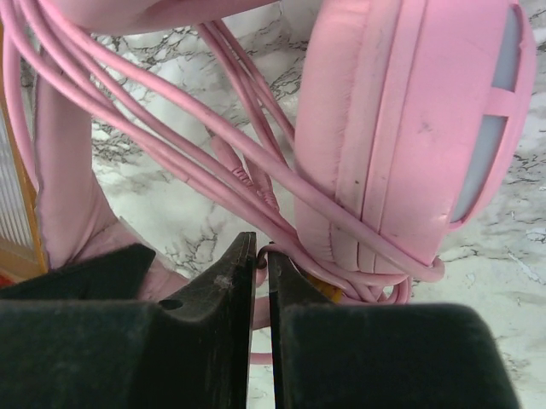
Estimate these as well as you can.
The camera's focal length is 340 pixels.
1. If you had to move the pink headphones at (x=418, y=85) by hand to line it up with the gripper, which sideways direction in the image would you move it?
left
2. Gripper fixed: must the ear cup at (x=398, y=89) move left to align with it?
yes
